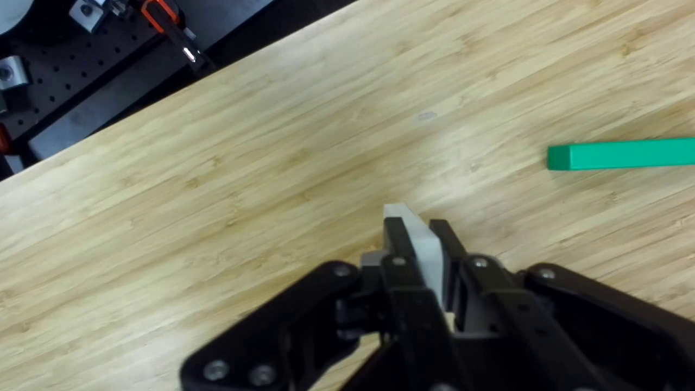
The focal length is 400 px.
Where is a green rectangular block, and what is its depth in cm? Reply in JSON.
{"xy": [630, 155], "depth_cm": 22.3}
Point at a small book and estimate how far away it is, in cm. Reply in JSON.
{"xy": [429, 254], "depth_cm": 14.9}
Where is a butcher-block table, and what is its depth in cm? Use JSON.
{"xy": [244, 179], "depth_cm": 26.9}
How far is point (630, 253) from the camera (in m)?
0.255
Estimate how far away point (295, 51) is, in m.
0.260
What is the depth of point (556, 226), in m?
0.257
